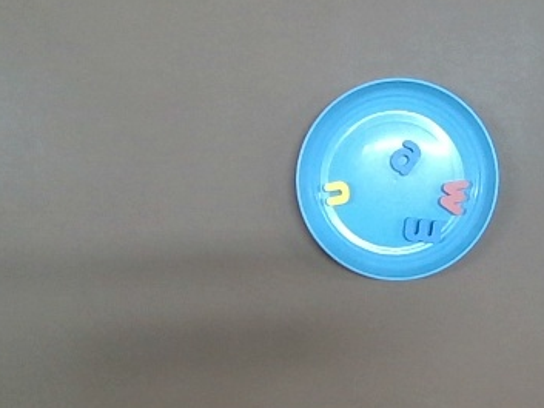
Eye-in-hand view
Operator: If you stretched a string from the point at [537, 43] straight to the point at [96, 80], how long would it be? Answer in mm.
Robot: 444 millimetres.
Operator: Could you check if the point at [96, 80] is closer to the camera than 1500 millimetres? (yes/no)
Robot: Yes.
Operator: Report the depth value at the point at [361, 242]. Answer in mm.
Robot: 598 millimetres.
Operator: Could you estimate how far the point at [350, 401] is from the camera? Answer in mm.
Robot: 617 millimetres.
Operator: Checking: how far is the point at [416, 361] from my camera right now? Answer in mm.
Robot: 605 millimetres.
Operator: Depth reading at the point at [537, 43]? Answer in mm.
Robot: 569 millimetres.
